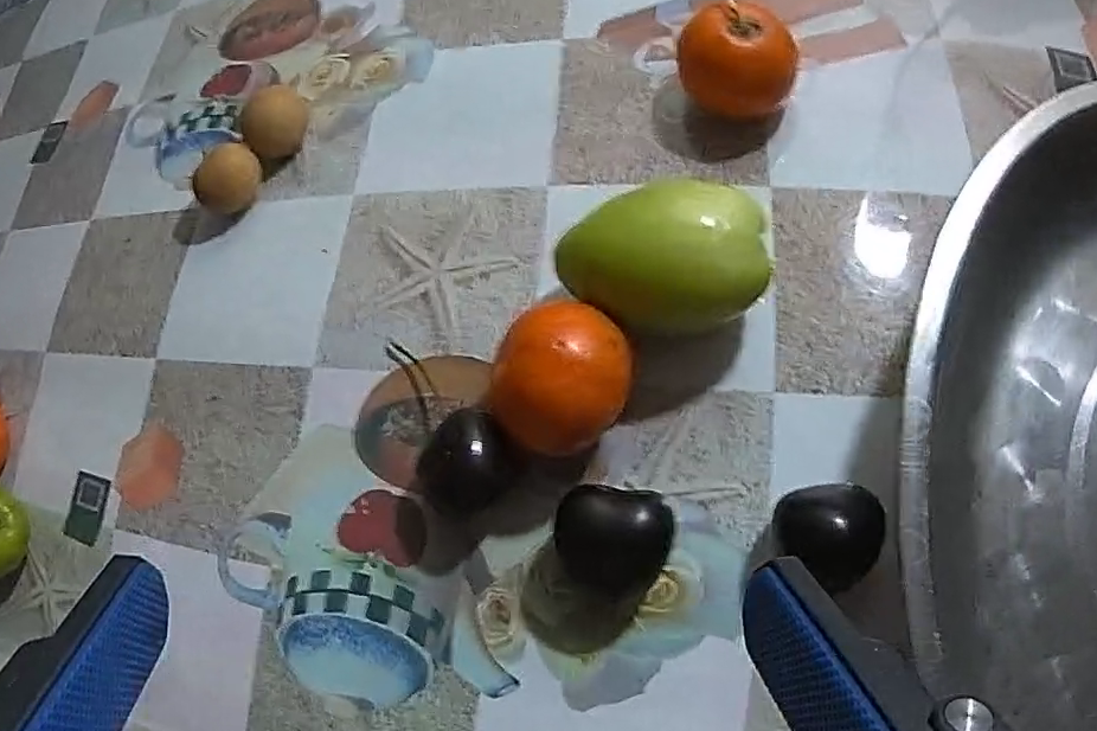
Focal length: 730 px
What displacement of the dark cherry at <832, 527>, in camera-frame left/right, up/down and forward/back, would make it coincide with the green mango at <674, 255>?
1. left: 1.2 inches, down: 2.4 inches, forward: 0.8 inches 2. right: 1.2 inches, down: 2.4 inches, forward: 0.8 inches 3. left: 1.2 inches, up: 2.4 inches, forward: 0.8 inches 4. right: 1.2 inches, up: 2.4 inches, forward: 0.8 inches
3
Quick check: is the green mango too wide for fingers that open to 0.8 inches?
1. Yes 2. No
1
